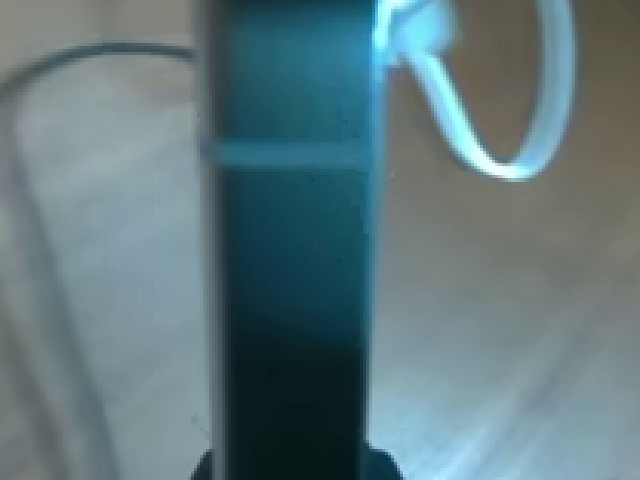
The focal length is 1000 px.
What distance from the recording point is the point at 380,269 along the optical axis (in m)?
0.55

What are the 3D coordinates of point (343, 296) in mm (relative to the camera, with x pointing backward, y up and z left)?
(-58, -3, -1)

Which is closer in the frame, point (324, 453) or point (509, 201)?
point (324, 453)

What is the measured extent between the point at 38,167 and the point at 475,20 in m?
0.34

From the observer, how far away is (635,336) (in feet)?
2.35

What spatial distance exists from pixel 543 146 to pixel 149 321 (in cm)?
34.2

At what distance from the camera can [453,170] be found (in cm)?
60.4

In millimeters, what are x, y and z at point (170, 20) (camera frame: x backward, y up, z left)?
(-473, 107, 72)

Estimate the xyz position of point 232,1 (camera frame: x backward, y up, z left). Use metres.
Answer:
(-0.051, 0.012, 0.005)

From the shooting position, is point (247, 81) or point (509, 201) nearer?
point (247, 81)

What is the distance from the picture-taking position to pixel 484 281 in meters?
0.61

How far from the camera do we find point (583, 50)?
738 millimetres

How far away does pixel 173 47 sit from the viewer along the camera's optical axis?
472 mm

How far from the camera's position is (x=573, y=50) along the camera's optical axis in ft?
2.38

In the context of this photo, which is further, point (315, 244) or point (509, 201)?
point (509, 201)

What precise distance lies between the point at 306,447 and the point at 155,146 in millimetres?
404

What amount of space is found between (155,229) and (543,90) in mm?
346

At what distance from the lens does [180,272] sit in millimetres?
455

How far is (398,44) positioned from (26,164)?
24.2cm

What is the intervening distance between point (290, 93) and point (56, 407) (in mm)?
372

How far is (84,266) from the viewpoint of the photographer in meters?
0.42
